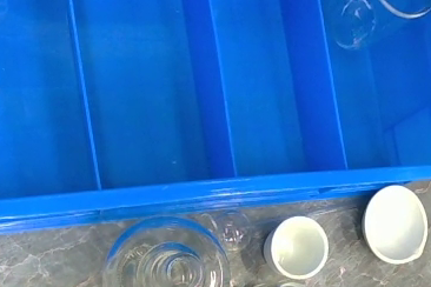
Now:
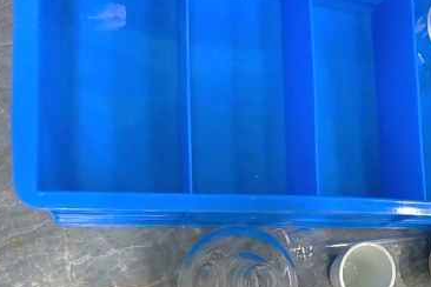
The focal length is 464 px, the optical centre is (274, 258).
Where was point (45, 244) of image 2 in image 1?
out of view
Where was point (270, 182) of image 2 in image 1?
[190, 166]
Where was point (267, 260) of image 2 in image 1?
[194, 248]
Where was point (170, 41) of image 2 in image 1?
[63, 26]
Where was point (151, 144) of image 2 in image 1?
[56, 139]
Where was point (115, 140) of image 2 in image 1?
[16, 139]
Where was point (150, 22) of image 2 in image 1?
[37, 7]
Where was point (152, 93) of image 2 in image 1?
[50, 84]
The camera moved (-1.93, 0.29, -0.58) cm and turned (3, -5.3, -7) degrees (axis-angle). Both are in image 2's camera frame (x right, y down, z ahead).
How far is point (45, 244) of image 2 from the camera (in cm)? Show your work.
In image 1: out of view, so can't triangulate
Depth ~ 30.8 cm
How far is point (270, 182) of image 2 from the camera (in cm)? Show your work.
In image 1: (190, 166)
Lens distortion: small
With the camera's turn undone = (190, 166) rotated by (-3, 5.3, 7) degrees = (244, 185)
Disparity in x = 244 - 270 = -26 px
Pixels from centre = 244 - 274 = -30 px
Depth = (focal length * move right - pixels from centre * move ahead) / disparity = (464 * (-1.93) - (-30) * (-0.58)) / (-26) = (-895.52 - 17.4) / (-26) = -912.92 / (-26) = 35.1 cm
